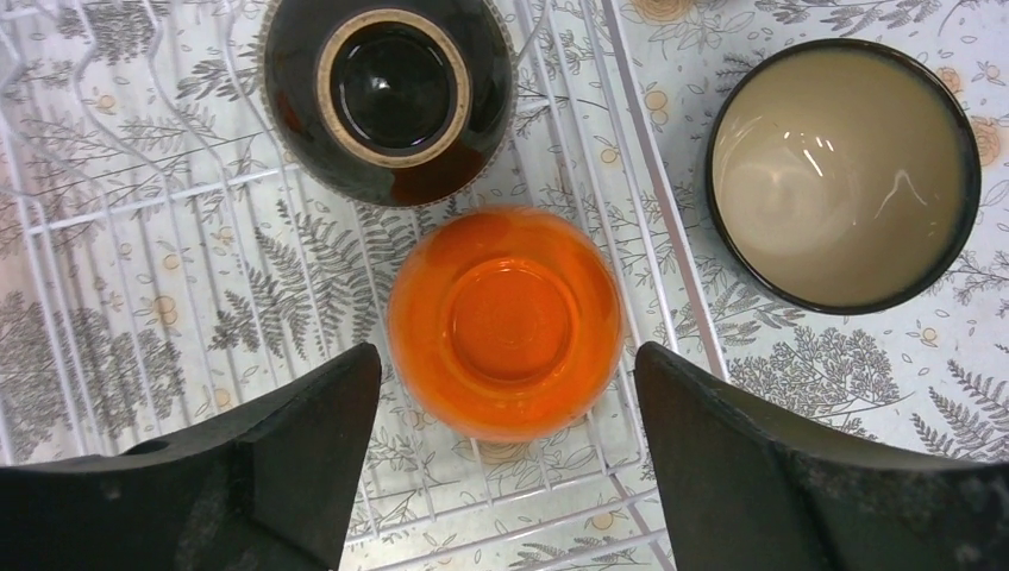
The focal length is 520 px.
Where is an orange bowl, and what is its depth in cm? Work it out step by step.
Location: (506, 318)
Endpoints: (506, 207), (506, 440)
Apparent size = 440 - 207 = 233 px
Physical size ≈ 9.9 cm
Depth = focal length × physical size / apparent size = 520 × 9.9 / 233 = 22.1 cm
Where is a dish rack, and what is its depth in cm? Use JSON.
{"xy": [198, 274], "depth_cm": 28.2}
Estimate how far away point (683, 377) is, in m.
0.111
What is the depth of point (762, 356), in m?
0.289
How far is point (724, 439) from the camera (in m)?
0.088
